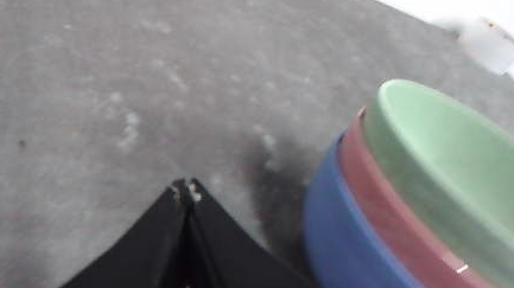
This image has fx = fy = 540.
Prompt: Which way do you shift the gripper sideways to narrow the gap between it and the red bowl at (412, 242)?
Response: right

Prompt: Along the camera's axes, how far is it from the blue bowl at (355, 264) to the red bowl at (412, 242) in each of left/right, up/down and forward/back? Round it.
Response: right: 2 centimeters / up: 2 centimeters / back: 2 centimeters

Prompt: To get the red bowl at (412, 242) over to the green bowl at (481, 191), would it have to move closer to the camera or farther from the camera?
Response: farther

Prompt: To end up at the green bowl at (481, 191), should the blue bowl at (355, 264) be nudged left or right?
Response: right

